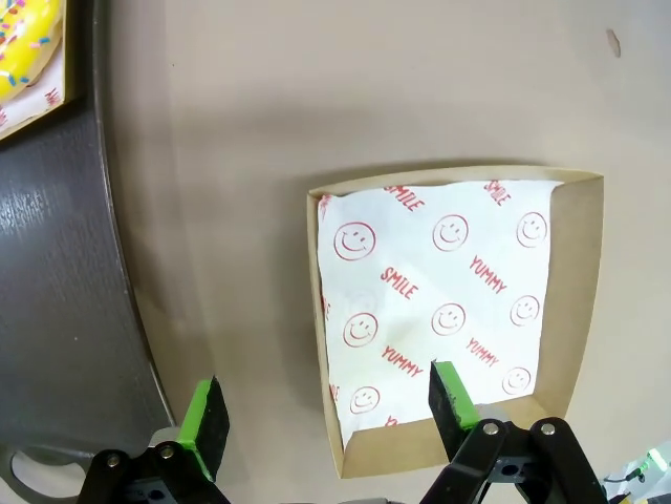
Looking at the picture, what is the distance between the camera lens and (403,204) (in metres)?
0.16

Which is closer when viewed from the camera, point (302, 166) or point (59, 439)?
point (302, 166)

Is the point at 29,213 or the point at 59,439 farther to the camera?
the point at 59,439

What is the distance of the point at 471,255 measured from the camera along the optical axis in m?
0.17

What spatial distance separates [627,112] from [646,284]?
111 mm

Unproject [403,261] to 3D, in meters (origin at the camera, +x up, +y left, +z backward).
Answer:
(-0.002, -0.031, -0.170)

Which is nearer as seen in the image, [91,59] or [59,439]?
[91,59]

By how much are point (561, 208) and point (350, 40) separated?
12.9 centimetres

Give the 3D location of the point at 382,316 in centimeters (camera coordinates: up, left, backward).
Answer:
(-2.8, -2.3, -17.8)

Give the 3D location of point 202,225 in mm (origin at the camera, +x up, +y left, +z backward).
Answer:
(14, 58, -160)

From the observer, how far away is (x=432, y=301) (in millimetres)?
178

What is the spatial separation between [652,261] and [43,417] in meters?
0.41

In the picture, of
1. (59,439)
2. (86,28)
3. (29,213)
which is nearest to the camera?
(86,28)

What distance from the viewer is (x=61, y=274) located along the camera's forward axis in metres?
0.16

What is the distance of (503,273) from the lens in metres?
0.18

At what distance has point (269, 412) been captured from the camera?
0.625 ft

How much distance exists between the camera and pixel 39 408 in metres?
0.18

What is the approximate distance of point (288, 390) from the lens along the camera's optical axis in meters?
0.19

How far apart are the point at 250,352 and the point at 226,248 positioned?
0.174ft

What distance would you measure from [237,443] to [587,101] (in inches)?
10.60

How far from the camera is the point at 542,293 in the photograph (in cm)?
18.4

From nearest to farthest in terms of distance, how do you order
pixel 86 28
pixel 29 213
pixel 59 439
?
pixel 86 28, pixel 29 213, pixel 59 439

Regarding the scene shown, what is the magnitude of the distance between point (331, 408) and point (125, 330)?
110 millimetres
